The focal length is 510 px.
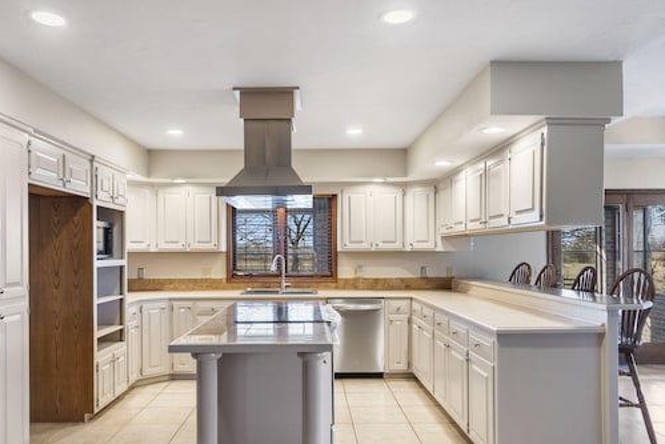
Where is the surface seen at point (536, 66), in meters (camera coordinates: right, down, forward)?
(1.23, -0.94, 3.19)

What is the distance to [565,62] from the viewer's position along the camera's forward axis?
126 inches

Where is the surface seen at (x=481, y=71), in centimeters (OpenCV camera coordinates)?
(93, -94, 327)

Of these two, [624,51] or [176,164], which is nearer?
[624,51]

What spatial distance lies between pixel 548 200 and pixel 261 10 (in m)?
2.08

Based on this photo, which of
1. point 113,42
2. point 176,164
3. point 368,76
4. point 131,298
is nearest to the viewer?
point 113,42

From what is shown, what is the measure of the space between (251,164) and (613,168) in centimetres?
445

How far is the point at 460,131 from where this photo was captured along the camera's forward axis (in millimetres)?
3750

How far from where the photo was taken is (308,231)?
6.03 m

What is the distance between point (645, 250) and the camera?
19.5 ft

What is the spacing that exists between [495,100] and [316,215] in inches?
126

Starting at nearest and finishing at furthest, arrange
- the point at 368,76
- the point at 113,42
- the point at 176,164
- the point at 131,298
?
the point at 113,42 < the point at 368,76 < the point at 131,298 < the point at 176,164

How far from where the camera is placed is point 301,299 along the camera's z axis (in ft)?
17.2

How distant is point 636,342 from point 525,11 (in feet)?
7.07

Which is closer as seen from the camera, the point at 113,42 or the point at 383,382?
the point at 113,42

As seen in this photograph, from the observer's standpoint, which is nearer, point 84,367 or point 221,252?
point 84,367

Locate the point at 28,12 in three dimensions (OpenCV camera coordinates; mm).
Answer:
(-1427, -980, 2358)

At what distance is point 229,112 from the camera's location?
13.7 feet

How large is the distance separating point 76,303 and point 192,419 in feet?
4.28

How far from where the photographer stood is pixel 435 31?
267 cm

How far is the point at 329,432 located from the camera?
122 inches

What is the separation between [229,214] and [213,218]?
11.3 inches

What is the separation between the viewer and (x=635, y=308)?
2.89 metres
